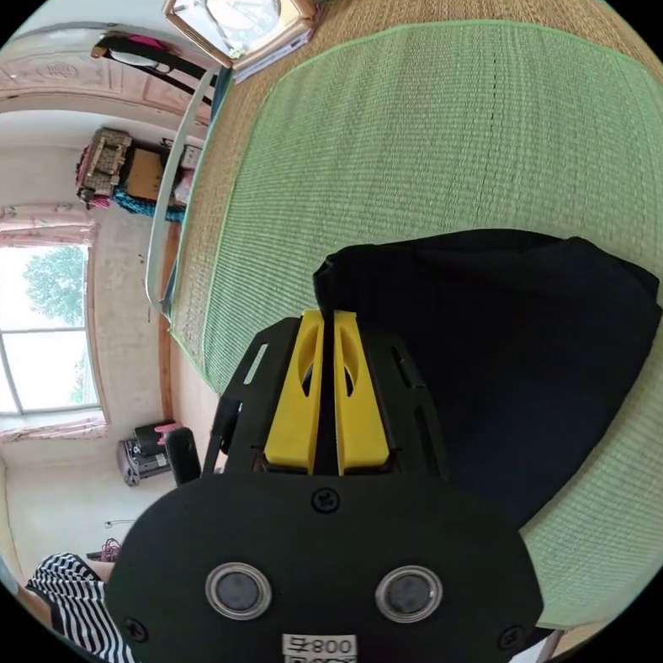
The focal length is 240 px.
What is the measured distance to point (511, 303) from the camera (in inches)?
6.94

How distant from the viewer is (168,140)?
133.4cm

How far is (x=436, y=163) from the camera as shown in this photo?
0.205 metres

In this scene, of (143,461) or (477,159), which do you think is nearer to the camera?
(477,159)

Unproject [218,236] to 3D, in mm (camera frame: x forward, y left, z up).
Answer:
(510, 279, 231)

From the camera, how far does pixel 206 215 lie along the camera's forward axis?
0.561m

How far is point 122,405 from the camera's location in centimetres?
263.2

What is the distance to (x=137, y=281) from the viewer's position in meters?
2.359

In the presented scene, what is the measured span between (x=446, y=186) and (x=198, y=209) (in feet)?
2.330

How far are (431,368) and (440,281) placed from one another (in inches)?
3.38

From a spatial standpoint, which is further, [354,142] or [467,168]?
[354,142]

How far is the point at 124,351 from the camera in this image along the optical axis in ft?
8.141

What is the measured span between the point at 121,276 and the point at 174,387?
1780mm

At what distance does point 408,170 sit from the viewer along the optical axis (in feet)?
0.741

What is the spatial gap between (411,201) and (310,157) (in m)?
0.200

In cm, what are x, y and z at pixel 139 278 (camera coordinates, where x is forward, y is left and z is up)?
(236.4, 248.0, 65.5)

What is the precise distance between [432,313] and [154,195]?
260.0 cm

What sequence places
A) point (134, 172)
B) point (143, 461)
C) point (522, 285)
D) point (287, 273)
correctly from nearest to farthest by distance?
point (522, 285)
point (287, 273)
point (134, 172)
point (143, 461)

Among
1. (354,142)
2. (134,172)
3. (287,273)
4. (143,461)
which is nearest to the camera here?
(354,142)

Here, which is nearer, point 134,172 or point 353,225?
point 353,225

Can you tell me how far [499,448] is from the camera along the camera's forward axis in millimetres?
183

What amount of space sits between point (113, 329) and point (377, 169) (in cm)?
357.9

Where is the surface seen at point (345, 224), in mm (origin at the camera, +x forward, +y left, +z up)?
(286, -19, 139)
